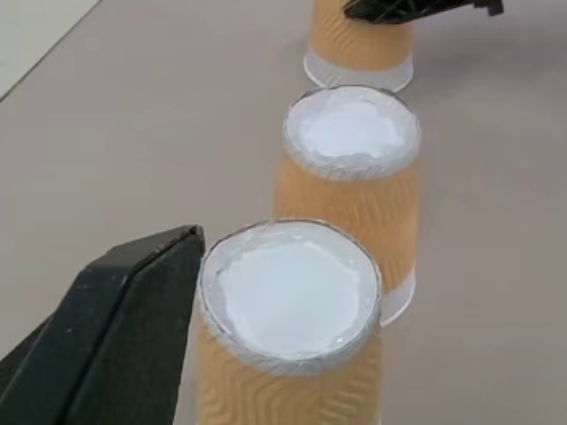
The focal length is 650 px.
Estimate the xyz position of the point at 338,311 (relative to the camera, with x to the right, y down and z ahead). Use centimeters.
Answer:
(1.5, 2.7, 17.2)

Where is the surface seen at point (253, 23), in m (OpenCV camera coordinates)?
(-0.020, -0.129, 0.444)

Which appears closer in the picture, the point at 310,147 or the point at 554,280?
the point at 310,147

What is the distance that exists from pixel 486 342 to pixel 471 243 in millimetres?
56

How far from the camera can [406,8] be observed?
34.0cm

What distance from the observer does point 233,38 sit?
1.410 feet

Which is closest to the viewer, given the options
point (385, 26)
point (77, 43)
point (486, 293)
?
point (486, 293)

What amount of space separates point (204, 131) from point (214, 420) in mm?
199

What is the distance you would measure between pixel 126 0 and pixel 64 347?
438 mm

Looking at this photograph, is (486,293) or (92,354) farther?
(486,293)

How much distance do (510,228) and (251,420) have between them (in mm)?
182

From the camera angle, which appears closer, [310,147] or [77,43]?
[310,147]

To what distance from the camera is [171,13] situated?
45.3 cm

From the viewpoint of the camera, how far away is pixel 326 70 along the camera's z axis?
383 millimetres

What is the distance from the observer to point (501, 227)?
309mm

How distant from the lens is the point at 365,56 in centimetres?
36.6

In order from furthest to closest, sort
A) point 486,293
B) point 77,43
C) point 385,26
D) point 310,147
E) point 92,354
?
point 77,43
point 385,26
point 486,293
point 310,147
point 92,354

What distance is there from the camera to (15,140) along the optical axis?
35.7cm

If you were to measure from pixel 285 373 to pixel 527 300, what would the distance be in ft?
0.512

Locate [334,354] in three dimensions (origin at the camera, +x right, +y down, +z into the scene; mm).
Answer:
(13, 37, 165)

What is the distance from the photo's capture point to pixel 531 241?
0.302 m

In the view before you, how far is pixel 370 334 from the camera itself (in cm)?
17.3

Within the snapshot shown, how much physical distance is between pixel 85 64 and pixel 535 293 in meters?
0.296
